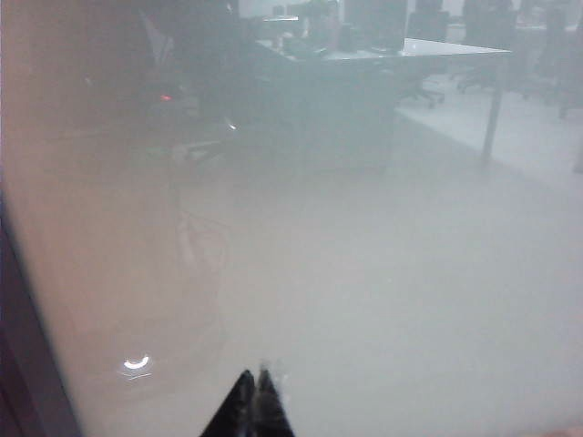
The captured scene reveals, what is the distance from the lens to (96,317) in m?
0.47

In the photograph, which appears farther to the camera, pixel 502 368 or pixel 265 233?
pixel 502 368

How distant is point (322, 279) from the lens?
0.49 metres

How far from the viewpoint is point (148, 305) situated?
477 millimetres

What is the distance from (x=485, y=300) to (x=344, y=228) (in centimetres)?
22.5

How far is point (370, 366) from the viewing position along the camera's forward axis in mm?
565

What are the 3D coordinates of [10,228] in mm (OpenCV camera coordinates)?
(-287, 12, 418)

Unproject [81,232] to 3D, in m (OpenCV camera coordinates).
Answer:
(-0.222, 0.016, 0.430)

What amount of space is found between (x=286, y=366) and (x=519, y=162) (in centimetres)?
37.6

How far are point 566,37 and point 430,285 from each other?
30.4 cm

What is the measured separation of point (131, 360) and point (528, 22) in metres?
0.57

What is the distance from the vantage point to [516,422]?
2.154ft

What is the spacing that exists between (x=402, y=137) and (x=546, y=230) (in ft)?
0.75

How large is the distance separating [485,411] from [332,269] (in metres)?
0.37

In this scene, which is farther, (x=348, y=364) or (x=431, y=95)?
(x=348, y=364)

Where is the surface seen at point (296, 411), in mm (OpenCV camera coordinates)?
(0, 270, 579)

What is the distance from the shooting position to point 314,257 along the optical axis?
1.582ft

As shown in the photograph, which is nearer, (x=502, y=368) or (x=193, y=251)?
(x=193, y=251)

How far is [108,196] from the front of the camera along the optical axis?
1.373 ft

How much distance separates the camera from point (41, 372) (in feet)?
1.55

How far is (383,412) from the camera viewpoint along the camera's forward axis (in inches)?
23.84
